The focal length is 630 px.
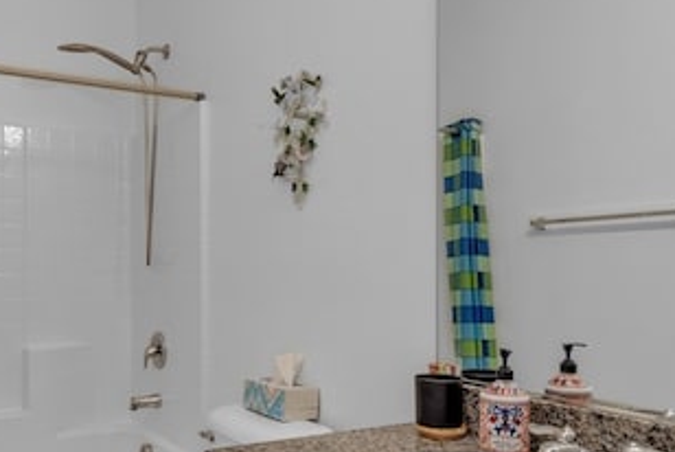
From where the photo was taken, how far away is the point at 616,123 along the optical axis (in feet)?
3.79

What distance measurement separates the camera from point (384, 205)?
156 centimetres

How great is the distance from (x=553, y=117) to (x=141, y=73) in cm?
200

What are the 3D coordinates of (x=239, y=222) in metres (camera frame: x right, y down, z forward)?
(-0.34, -0.01, 2.12)

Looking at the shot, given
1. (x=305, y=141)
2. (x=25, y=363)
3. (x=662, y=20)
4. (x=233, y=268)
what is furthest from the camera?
(x=25, y=363)

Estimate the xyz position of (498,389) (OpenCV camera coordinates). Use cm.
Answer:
(27, 29, 118)

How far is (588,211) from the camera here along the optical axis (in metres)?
1.19

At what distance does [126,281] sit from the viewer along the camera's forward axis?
9.46 ft

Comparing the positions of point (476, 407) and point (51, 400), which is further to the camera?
point (51, 400)

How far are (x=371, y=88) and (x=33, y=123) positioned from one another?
178 cm

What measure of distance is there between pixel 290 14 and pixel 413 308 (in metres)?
0.96

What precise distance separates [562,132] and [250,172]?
1067 mm

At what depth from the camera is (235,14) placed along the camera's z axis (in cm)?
218

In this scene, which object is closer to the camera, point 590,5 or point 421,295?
point 590,5

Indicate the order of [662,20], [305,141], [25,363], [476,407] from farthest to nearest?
1. [25,363]
2. [305,141]
3. [476,407]
4. [662,20]

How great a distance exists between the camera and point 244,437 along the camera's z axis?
1629 mm

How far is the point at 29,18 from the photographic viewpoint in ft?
8.79

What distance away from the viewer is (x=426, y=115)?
1.48 m

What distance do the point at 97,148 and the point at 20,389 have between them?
115 cm

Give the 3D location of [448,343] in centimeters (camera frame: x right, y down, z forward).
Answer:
(22, 25, 140)

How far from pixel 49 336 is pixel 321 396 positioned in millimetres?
1535

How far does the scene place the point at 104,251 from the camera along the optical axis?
9.27 ft
